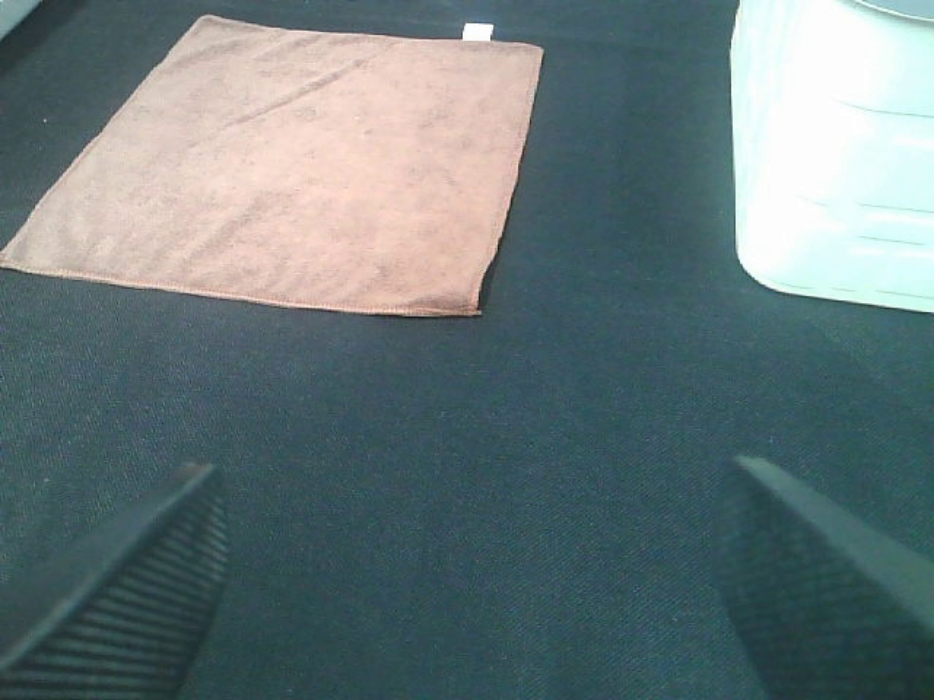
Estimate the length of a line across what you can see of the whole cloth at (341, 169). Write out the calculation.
Actual size ≈ 33.5 cm
Endpoints: (85, 147), (516, 184)
Apparent size = √((516 − 85)² + (184 − 147)²) = 433 px
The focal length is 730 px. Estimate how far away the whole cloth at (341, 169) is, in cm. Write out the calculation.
Distance from the camera = focal length × actual size ÷ apparent size = 730 × 33.5 ÷ 433 = 56.5 cm
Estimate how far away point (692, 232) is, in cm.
51.1
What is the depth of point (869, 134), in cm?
35.8
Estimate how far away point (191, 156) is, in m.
0.564
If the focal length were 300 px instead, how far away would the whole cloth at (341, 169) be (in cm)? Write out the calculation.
Distance from the camera = focal length × actual size ÷ apparent size = 300 × 33.5 ÷ 433 = 23.2 cm
